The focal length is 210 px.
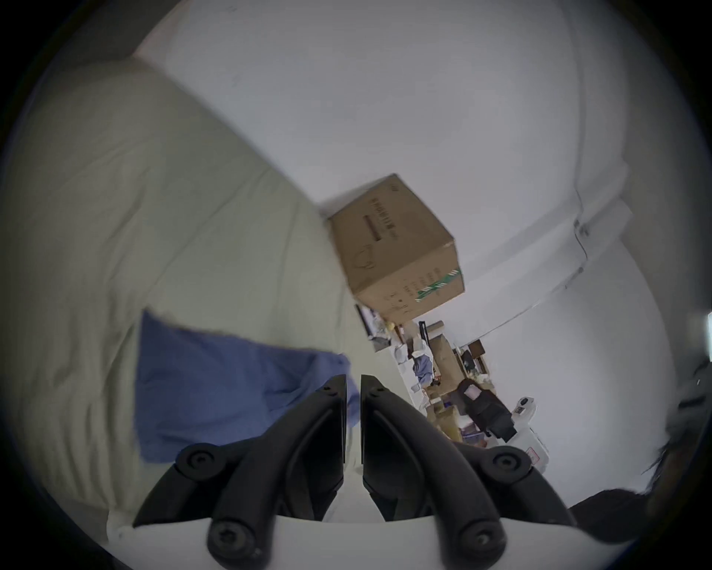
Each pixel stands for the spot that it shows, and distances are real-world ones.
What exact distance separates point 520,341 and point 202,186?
11.443ft

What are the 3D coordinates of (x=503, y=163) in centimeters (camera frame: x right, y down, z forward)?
(110.8, -92.4, 116.0)

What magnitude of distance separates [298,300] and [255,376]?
259 millimetres

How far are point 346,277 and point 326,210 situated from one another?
51.2cm

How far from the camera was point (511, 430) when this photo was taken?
205 millimetres

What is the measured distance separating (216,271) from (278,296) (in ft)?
0.527

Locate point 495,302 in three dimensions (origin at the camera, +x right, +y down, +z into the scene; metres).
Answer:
(2.051, 0.251, 2.664)

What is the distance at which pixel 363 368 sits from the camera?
0.646 meters

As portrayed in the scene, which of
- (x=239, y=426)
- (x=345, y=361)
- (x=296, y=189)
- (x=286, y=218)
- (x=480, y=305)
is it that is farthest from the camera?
(x=480, y=305)

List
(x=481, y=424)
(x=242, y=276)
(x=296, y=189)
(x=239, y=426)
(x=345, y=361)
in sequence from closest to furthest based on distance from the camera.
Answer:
(x=239, y=426) → (x=481, y=424) → (x=242, y=276) → (x=345, y=361) → (x=296, y=189)

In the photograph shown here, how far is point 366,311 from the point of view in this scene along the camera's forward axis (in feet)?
3.033

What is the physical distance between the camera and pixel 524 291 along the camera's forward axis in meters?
2.451

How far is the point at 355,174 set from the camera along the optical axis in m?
1.077

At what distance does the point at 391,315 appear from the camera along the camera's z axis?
1.153 metres

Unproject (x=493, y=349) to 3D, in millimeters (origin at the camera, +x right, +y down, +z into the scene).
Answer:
(1981, 916, 2563)

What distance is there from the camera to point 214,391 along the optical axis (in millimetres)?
208

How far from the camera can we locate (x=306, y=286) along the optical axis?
589 millimetres

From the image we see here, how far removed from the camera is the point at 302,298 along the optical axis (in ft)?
1.777

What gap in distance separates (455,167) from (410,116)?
1.615 feet

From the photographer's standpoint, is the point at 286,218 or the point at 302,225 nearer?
the point at 286,218

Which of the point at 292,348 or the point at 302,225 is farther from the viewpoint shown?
the point at 302,225

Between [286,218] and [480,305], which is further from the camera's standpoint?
[480,305]

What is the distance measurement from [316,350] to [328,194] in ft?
3.105
